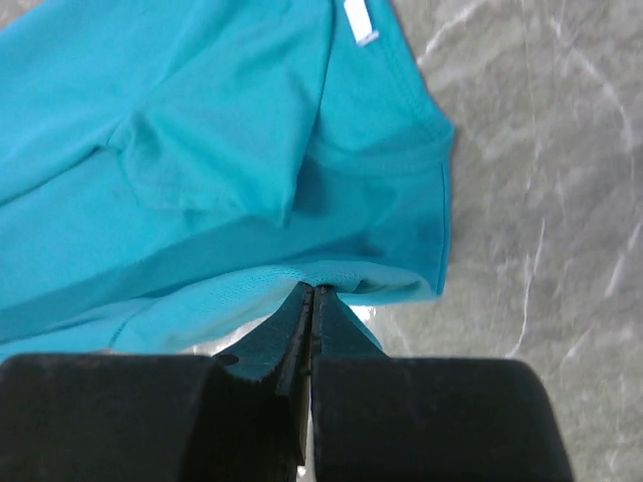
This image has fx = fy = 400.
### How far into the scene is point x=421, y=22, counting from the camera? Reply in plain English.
22.8 centimeters from the camera.

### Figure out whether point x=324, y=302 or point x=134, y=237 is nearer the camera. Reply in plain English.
Point x=324, y=302, it seems.

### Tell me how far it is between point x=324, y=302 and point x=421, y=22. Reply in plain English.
Approximately 19.2 centimeters.

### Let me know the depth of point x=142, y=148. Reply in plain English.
Estimated at 27.0 centimeters.

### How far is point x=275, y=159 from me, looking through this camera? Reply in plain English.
Roughly 24.4 centimeters from the viewpoint.

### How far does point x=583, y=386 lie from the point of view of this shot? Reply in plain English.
I'd say 24.1 centimeters.

